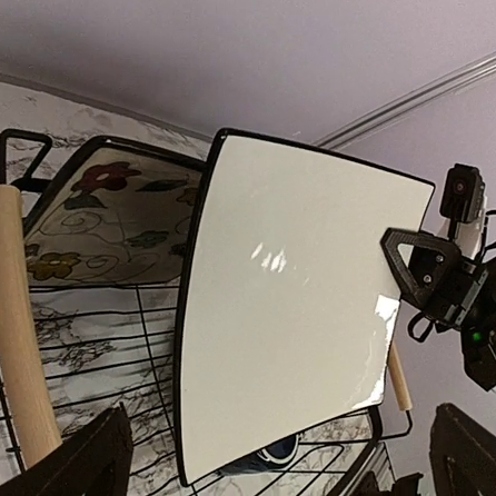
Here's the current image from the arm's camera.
Q: To drag the rack handle located at (13, 326) toward the middle of the image, which side of it do you hold, right or left?
[1] right [2] left
A: 1
Q: Which side of the rack handle located at (13, 326) would you tap to send it away from the middle of the picture, right or left?
[1] left [2] right
A: 2
